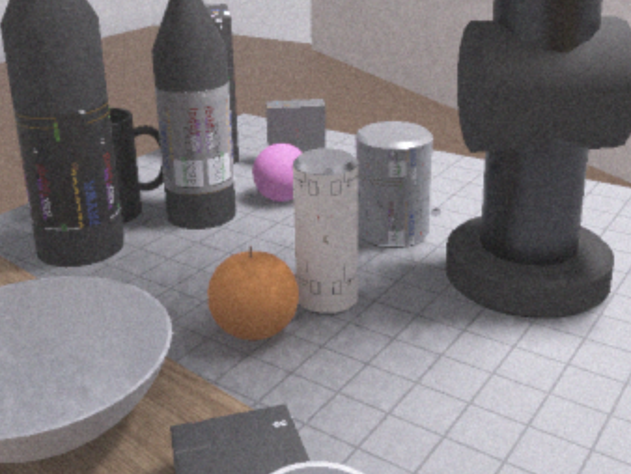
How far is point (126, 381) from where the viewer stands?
22.66 inches

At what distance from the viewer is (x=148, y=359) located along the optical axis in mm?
572

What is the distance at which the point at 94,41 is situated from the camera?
2.273 ft

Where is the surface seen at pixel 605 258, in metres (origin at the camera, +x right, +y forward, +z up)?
(0.245, 0.687, -0.017)

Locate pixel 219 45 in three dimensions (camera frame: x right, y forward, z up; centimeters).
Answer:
(-9.6, 76.7, 19.1)

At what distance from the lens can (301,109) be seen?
3.122ft

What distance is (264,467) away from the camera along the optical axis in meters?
0.474

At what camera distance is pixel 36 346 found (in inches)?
24.02

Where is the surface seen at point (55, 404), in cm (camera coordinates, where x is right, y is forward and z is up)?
(-18.6, 56.5, -11.8)

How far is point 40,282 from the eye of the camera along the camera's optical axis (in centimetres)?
61.8

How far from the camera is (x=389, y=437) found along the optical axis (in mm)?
541

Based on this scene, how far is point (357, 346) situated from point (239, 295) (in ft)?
0.341

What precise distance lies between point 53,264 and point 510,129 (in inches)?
17.57

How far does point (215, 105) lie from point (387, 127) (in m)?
0.173

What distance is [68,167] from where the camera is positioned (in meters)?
0.714
